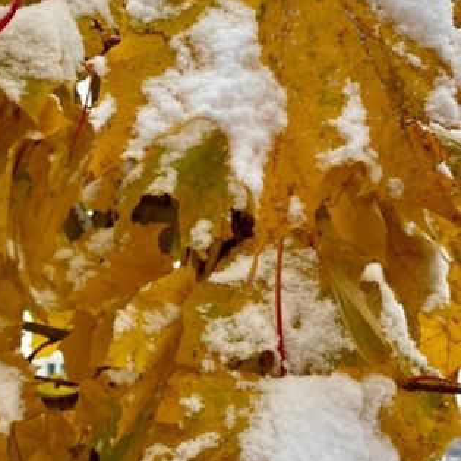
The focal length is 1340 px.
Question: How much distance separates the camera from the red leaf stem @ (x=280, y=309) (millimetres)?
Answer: 638

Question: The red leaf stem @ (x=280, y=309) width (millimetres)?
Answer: 3

